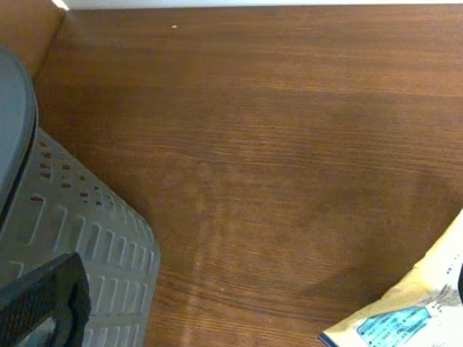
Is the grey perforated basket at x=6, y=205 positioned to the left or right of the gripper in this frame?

left

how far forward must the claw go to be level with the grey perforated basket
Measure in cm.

7.2

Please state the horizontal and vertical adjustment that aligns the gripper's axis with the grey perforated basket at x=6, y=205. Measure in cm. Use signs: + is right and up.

[-12.5, -3.3]

